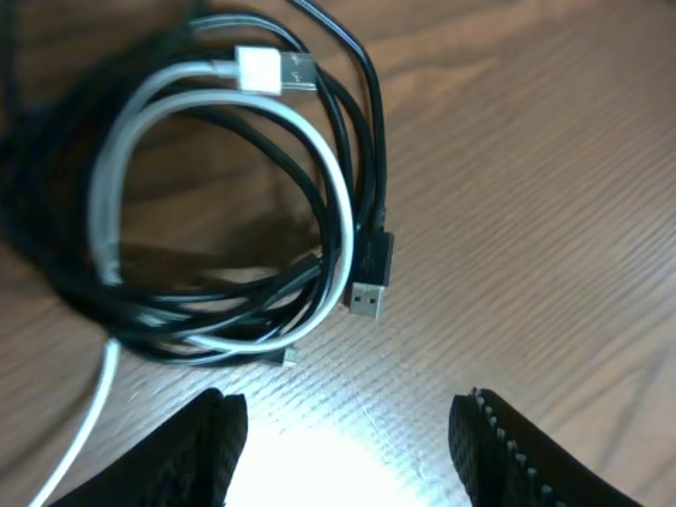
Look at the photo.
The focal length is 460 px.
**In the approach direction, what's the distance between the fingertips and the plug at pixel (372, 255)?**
3.4 inches

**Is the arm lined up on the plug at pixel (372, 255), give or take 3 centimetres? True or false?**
true

